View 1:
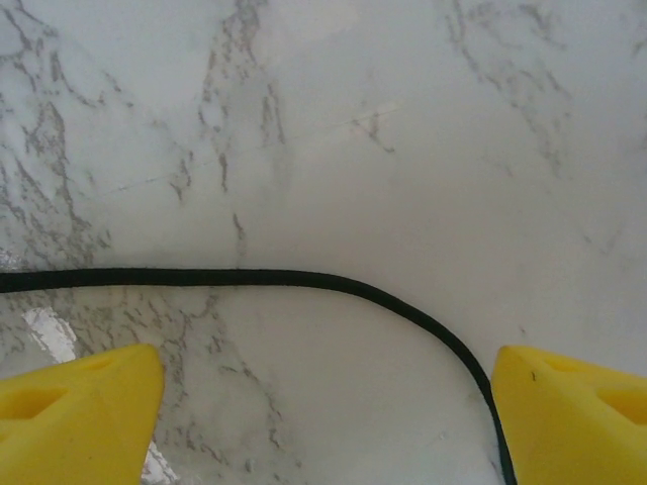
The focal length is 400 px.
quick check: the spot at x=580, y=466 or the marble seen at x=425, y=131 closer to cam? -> spot at x=580, y=466
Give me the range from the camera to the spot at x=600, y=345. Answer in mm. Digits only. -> 140
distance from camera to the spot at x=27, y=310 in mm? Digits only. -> 94
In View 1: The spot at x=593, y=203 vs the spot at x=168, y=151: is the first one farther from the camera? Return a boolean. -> True
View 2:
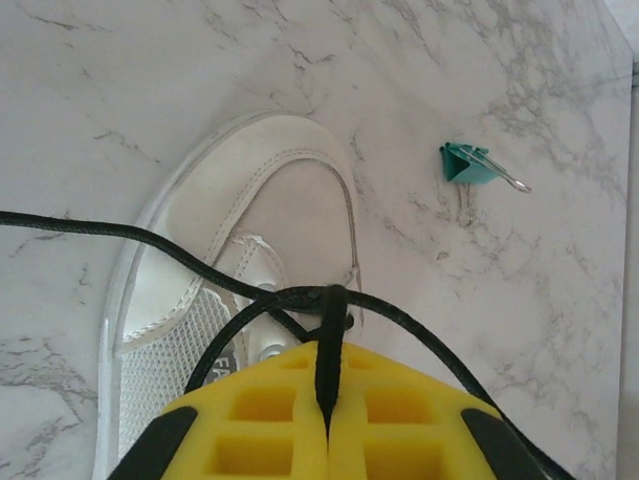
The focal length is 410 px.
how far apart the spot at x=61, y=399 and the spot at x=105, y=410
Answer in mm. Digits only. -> 15
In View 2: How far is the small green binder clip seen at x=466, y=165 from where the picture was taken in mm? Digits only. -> 280
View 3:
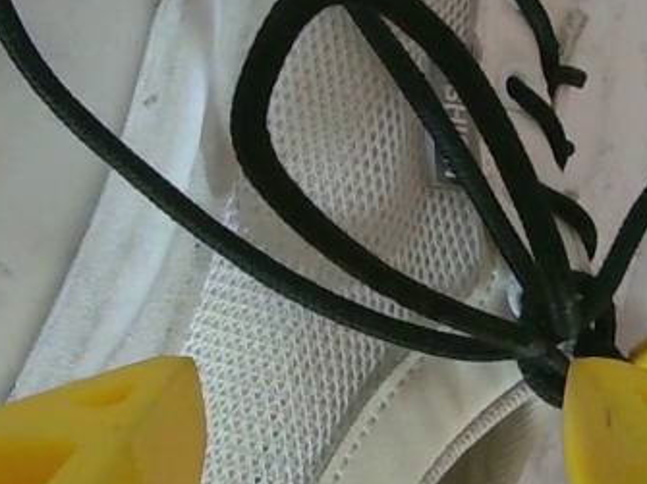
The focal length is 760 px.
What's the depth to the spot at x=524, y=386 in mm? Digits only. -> 131
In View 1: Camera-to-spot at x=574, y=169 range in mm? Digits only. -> 128
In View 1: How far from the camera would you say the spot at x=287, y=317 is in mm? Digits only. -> 111
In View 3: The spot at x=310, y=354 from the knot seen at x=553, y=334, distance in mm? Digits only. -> 37
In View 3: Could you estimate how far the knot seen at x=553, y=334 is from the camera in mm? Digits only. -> 112
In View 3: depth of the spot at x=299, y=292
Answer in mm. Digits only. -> 111
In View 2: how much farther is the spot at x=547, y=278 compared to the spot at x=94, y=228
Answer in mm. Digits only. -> 243
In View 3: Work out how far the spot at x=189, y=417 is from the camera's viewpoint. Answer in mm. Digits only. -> 93
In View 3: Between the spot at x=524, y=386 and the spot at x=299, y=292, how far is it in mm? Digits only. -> 46
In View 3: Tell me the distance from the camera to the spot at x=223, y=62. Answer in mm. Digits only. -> 127
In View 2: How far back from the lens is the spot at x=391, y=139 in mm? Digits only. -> 251
